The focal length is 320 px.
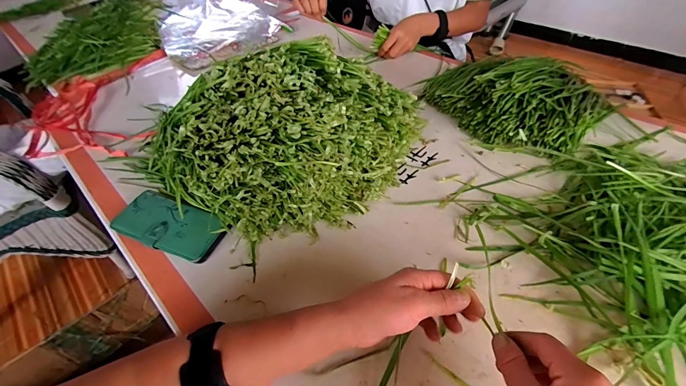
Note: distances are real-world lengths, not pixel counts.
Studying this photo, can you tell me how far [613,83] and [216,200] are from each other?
234.9 cm

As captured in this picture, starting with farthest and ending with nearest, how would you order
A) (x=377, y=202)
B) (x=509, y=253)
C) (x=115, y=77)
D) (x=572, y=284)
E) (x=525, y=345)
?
1. (x=115, y=77)
2. (x=377, y=202)
3. (x=509, y=253)
4. (x=572, y=284)
5. (x=525, y=345)

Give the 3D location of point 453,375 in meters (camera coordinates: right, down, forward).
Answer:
(0.109, 0.180, 0.317)

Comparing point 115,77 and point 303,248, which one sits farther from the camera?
point 115,77

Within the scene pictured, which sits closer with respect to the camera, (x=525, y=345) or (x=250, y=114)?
(x=525, y=345)

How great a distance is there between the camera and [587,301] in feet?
1.148

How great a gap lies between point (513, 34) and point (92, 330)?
2935mm

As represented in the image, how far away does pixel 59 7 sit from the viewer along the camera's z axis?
112.9 centimetres

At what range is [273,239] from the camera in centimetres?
44.4

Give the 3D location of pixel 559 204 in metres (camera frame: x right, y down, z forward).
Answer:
(0.303, 0.015, 0.450)

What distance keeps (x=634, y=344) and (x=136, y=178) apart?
696mm

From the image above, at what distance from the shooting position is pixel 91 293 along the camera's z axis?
1.204 meters

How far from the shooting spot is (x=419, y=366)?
32.3 cm

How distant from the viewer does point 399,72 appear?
74.0cm

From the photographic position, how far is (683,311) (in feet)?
1.036

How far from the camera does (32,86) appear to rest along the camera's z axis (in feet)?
2.583

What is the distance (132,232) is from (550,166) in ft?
2.047

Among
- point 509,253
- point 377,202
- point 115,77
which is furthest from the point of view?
point 115,77

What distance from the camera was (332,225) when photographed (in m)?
0.447

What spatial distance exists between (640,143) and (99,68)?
1.170 m

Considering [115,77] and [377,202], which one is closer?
[377,202]

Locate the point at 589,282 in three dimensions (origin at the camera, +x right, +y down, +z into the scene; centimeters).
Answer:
(27.5, 10.0, 36.0)

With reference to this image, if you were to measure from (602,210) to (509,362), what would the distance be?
0.292 meters
